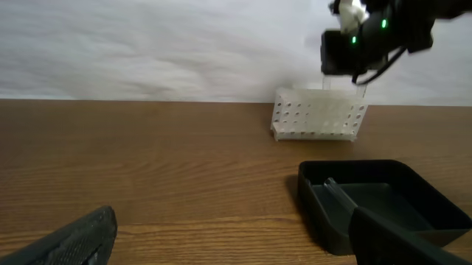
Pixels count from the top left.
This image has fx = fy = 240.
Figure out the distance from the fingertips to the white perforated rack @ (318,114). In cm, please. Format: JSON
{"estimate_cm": 42.9}

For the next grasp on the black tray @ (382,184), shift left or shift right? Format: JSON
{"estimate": "right"}

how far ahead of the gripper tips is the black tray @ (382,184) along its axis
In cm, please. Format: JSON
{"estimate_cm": 24.7}

